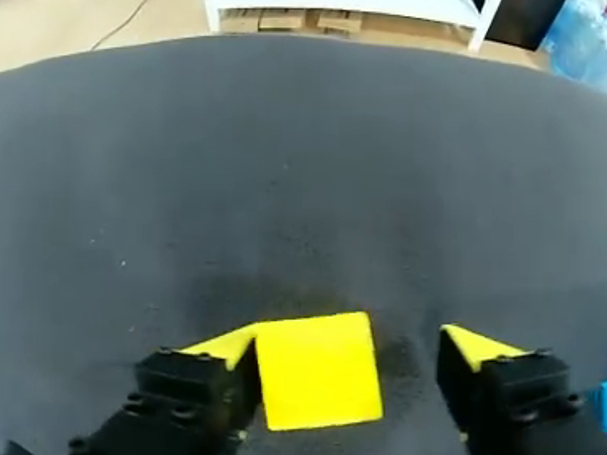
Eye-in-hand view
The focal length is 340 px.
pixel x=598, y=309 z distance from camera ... 11.5 cm
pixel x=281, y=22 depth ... 118.9 cm
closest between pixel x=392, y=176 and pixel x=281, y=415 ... pixel x=281, y=415
